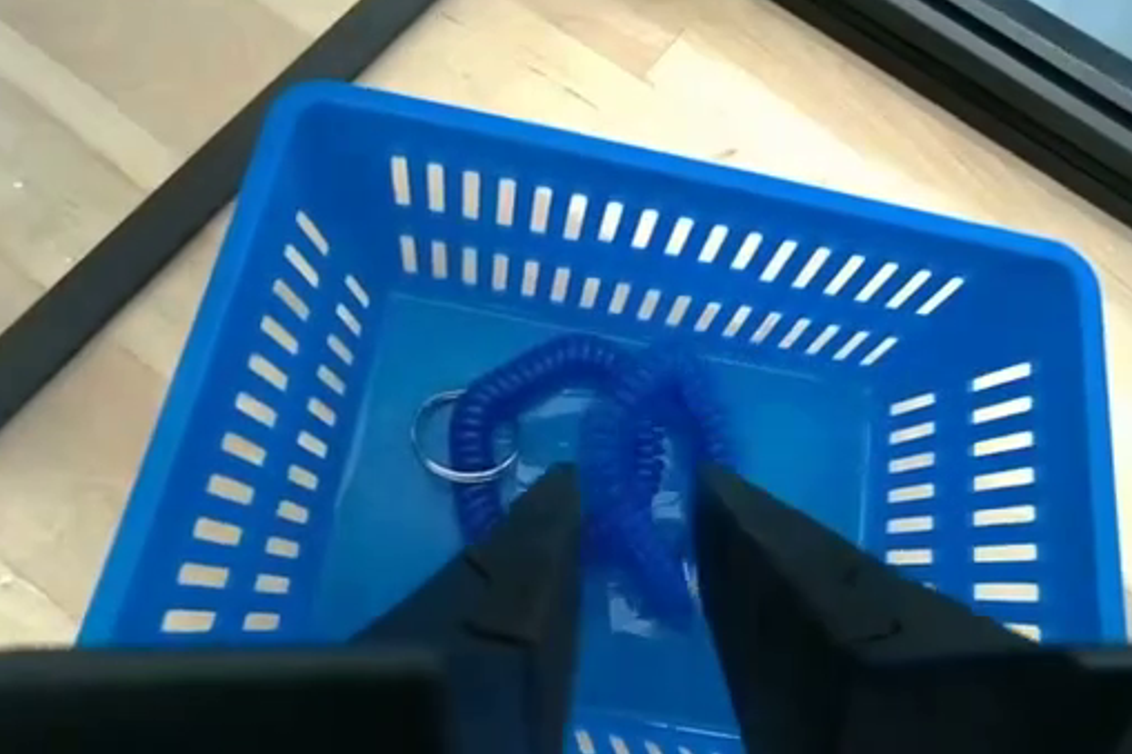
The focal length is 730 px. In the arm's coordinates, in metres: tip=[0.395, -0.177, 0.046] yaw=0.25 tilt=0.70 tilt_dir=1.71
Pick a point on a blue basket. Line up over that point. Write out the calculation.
Blue basket: pixel (314, 310)
Going straight down, the gripper lands at: (605, 534)
Error right in the image ≈ -0.060 m
Error up in the image ≈ 0.038 m
Image right, in the arm's axes = (cos(yaw), sin(yaw)) = (cos(0.25), sin(0.25)) = (0.969, 0.247)
Image up, in the arm's axes = (-sin(yaw), cos(yaw)) = (-0.247, 0.969)
Move = error right × image right + error up × image up = -0.060 × (0.969, 0.247) + 0.038 × (-0.247, 0.969) = (-0.068, 0.022) m
Target = tip + move = (0.395, -0.177) + (-0.068, 0.022) = (0.327, -0.155) m
Distance to move = √((-0.068)² + 0.022²) = 0.071 m
Lined up before moving (within 0.02 m)? 0.071 ≥ 0.02, so no
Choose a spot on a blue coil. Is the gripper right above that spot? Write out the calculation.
Blue coil: pixel (614, 457)
Going straight down, the gripper lands at: (605, 534)
Error right in the image ≈ 0.002 m
Error up in the image ≈ 0.017 m
Image right, in the arm's axes = (cos(yaw), sin(yaw)) = (cos(0.25), sin(0.25)) = (0.969, 0.247)
Image up, in the arm's axes = (-sin(yaw), cos(yaw)) = (-0.247, 0.969)
Move = error right × image right + error up × image up = 0.002 × (0.969, 0.247) + 0.017 × (-0.247, 0.969) = (-0.002, 0.017) m
Target = tip + move = (0.395, -0.177) + (-0.002, 0.017) = (0.393, -0.160) m
Distance to move = √((-0.002)² + 0.017²) = 0.017 m
Lined up (within 0.02 m)? 0.017 < 0.02, so yes
